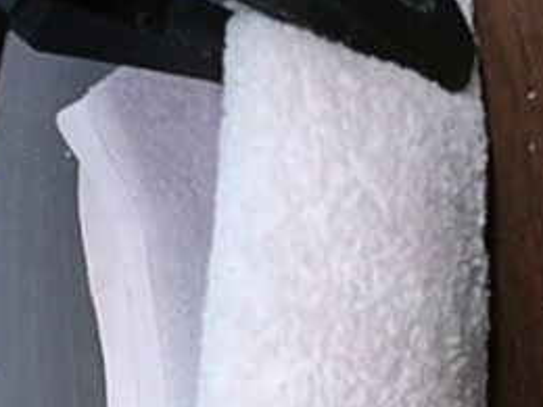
Point (69,368) is at a depth of 0.314 m.
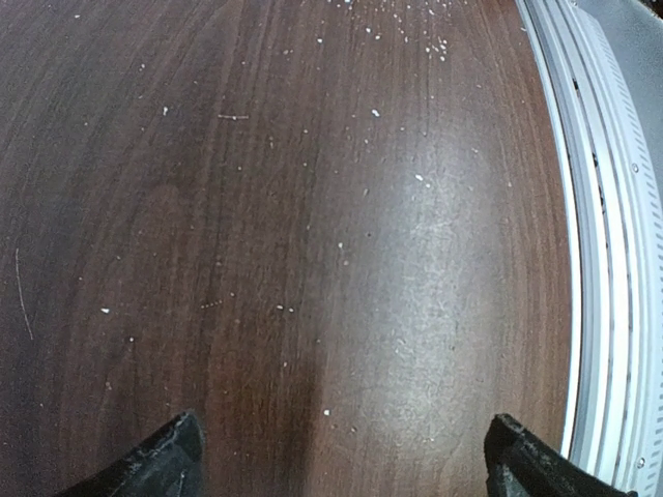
Point (440,424) is at a depth of 0.173 m.
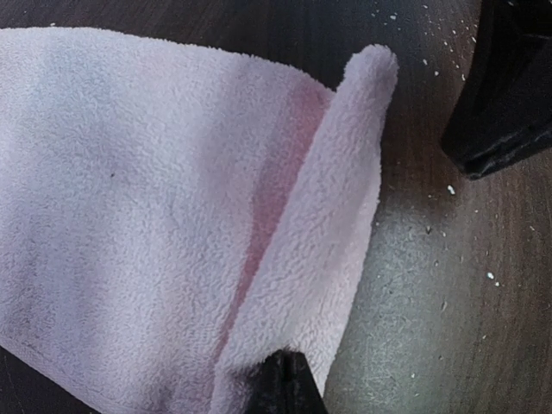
Point (455,29) is at a depth of 0.161 m.
